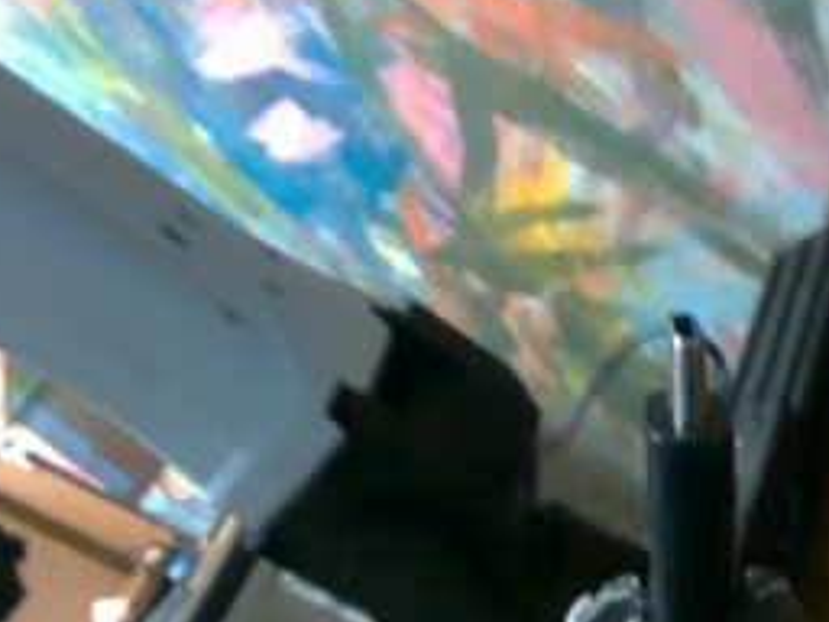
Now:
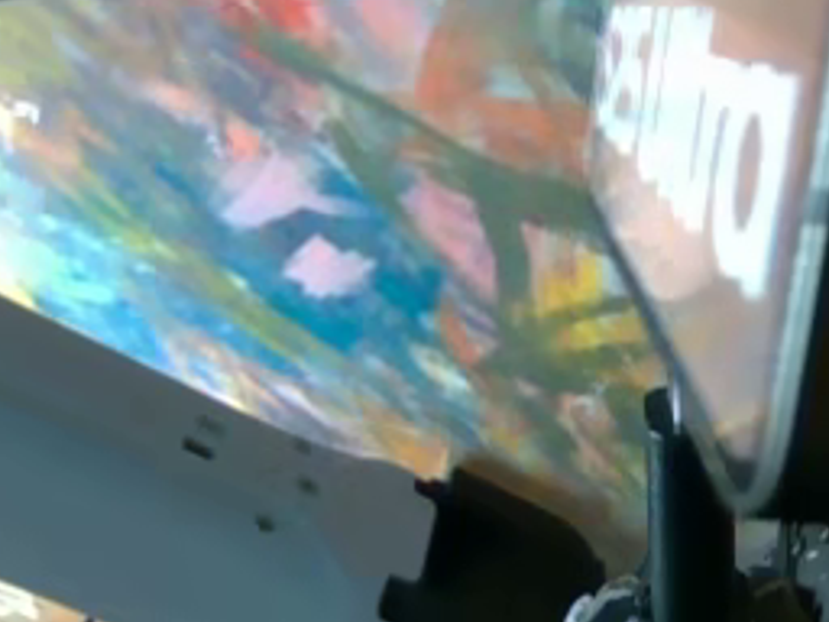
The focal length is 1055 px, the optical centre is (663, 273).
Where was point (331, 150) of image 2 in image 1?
[315, 13]
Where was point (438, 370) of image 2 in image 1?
[390, 252]
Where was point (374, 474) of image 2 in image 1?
[334, 290]
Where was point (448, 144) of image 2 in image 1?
[434, 24]
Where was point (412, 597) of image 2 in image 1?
[362, 405]
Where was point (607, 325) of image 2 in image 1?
[565, 230]
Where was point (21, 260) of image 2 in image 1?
out of view
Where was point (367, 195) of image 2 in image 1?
[345, 65]
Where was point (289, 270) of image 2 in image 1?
[255, 129]
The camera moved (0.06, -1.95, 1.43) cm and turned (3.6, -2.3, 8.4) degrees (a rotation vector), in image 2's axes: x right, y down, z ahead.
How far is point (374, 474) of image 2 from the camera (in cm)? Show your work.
In image 1: (334, 290)
Lens distortion: small
Corrected for the turn = (334, 290) rotated by (-3.6, 2.3, -8.4) degrees = (389, 400)
Shift in y = 400 - 474 = -74 px
Pixels from centre = 400 - 273 = 127 px
Depth = (focal length * move down - pixels from centre * move ahead) / shift = (1055 * (-1.95) - 127 * 1.43) / (-74) = (-2057.25 - 181.61) / (-74) = -2238.86 / (-74) = 30.3 cm
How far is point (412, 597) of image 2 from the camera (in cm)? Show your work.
In image 1: (362, 405)
Lens distortion: small
Corrected for the turn = (362, 405) rotated by (-3.6, 2.3, -8.4) degrees = (431, 511)
Shift in y = 511 - 597 = -86 px
Pixels from centre = 511 - 273 = 238 px
Depth = (focal length * move down - pixels from centre * move ahead) / shift = (1055 * (-1.95) - 238 * 1.43) / (-86) = (-2057.25 - 340.34) / (-86) = -2397.59 / (-86) = 27.9 cm
